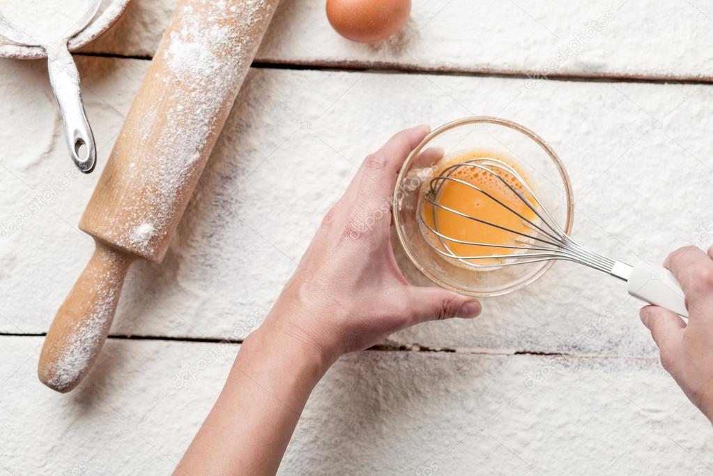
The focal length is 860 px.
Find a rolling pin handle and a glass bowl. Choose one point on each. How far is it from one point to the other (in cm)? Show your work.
Rolling pin handle: pixel (83, 320), depth ≈ 57.0 cm
Glass bowl: pixel (481, 145), depth ≈ 58.5 cm
Offset in the image plane ≈ 29.2 cm
Depth offset = 58.5 − 57.0 = 1.5 cm
Total distance = √(offset in the image plane² + depth offset²) = √(29.2² + 1.5²) = 29.2 cm
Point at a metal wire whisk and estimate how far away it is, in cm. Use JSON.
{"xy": [536, 236], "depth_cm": 57.5}
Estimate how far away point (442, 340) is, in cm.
61.7
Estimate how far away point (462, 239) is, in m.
0.57
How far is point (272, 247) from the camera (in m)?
0.62
